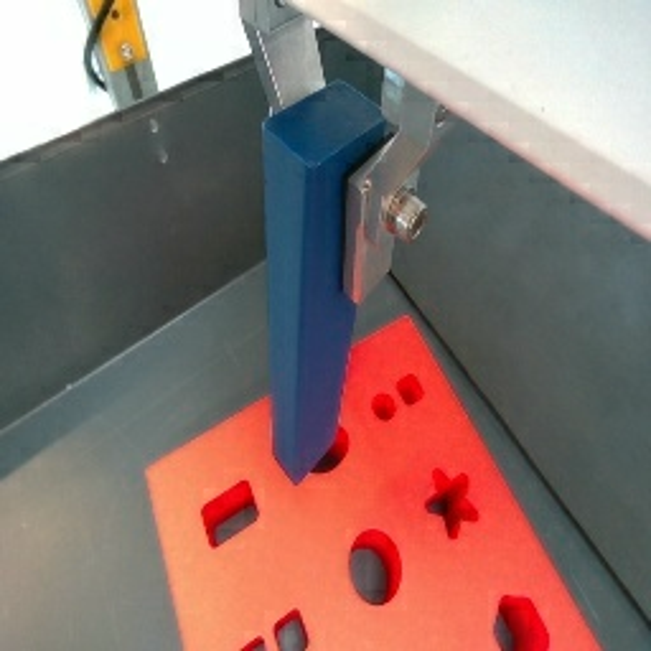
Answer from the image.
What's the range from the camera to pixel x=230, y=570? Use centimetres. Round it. approximately 26 centimetres
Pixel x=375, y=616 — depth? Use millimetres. approximately 249 millimetres
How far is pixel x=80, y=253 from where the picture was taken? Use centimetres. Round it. approximately 32 centimetres
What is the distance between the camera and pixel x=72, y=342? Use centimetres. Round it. approximately 34 centimetres
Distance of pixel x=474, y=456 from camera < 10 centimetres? no
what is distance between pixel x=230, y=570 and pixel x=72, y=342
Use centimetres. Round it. approximately 21 centimetres
